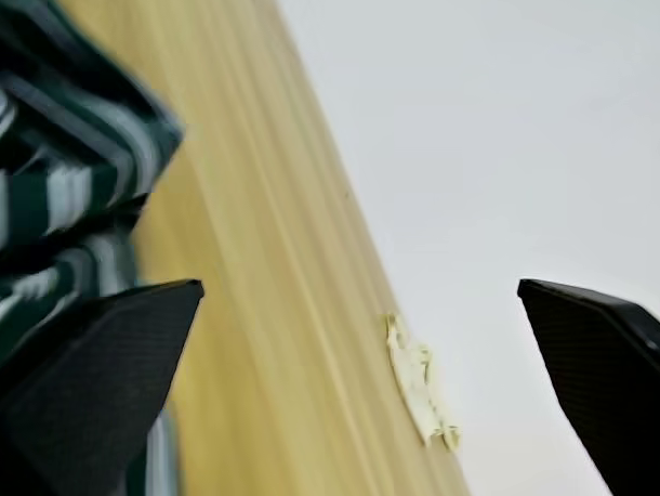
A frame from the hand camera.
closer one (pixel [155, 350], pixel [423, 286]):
Pixel [155, 350]
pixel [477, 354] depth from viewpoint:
63.8 centimeters
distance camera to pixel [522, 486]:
57.3 centimeters
